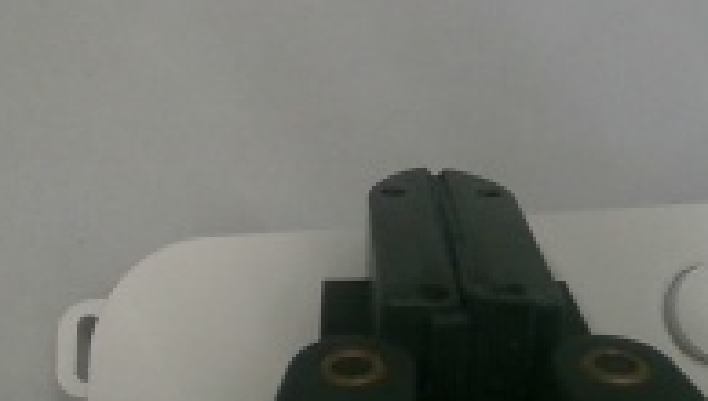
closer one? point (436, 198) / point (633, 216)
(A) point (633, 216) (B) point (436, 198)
B
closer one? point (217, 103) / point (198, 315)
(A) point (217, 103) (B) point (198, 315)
B
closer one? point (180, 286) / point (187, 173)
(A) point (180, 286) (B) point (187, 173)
A
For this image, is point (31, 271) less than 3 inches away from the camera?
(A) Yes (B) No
B
